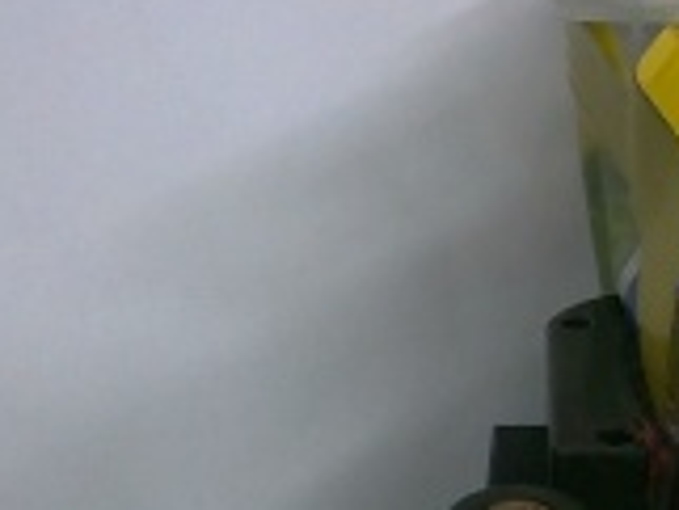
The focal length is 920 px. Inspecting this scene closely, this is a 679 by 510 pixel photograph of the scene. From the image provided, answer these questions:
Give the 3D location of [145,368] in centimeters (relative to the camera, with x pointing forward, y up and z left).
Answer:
(14.8, -1.8, 2.8)

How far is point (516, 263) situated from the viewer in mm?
141

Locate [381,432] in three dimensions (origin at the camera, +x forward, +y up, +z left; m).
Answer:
(0.134, -0.026, -0.006)

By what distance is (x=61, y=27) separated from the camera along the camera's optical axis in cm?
18.1

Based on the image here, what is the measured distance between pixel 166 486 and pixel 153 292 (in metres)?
0.031

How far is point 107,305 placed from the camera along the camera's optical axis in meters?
0.154

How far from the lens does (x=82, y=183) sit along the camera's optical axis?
0.542ft

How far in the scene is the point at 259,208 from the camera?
156 mm

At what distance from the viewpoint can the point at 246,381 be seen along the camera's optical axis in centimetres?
14.3

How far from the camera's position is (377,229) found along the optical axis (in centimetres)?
14.9

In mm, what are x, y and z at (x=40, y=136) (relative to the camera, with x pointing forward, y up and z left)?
(171, 19, 49)

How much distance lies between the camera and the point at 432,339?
0.455 ft

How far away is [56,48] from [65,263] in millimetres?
43

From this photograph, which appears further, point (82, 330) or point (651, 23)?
point (82, 330)

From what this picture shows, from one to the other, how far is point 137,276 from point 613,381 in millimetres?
90

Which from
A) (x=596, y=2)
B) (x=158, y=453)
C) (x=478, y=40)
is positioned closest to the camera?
(x=596, y=2)

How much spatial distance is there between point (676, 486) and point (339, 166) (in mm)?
95

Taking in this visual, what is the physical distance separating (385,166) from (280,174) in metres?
0.017

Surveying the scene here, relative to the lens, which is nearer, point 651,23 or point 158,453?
point 651,23

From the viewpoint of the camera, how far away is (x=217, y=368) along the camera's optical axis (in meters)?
0.145

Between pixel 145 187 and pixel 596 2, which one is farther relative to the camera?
pixel 145 187

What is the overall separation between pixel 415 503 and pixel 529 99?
0.070 meters

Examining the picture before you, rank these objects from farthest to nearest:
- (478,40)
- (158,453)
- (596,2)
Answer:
(478,40)
(158,453)
(596,2)
